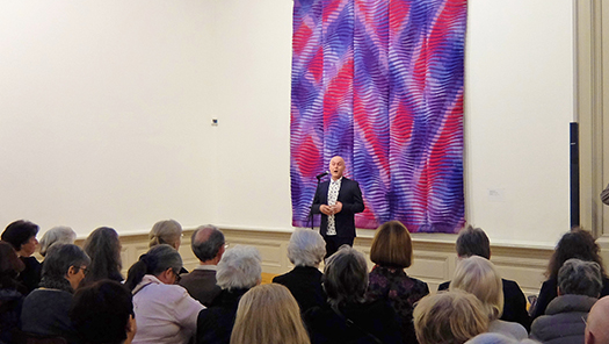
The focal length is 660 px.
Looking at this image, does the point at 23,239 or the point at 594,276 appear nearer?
the point at 594,276

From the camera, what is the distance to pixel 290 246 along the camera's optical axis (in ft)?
12.2

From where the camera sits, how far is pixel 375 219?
7272 millimetres

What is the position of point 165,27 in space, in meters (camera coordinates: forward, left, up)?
(8.63, 1.77, 1.85)

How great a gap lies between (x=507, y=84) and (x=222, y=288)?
4.15m

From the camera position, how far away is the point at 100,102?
8001mm

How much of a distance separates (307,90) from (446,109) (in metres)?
1.96

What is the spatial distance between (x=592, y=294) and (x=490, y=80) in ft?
13.1

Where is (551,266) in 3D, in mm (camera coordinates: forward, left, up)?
(3582, -1376, -527)

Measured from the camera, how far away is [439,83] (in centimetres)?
677

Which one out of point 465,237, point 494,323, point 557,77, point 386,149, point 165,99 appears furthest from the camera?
point 165,99

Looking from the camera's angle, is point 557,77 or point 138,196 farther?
point 138,196

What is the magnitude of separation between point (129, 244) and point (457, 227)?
399cm

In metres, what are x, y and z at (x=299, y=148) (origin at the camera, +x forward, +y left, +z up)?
(8.08, 0.05, 0.29)

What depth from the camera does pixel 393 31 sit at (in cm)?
717

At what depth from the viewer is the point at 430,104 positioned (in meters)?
6.83

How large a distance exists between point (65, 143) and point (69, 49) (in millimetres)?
1072

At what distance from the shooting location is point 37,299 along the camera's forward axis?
3.20 metres

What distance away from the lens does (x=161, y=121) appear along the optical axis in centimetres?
858

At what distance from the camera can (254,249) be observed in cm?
334

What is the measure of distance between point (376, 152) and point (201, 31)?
10.6 feet

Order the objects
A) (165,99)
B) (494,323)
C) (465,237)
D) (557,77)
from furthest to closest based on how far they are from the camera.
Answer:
(165,99), (557,77), (465,237), (494,323)

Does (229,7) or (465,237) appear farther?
(229,7)
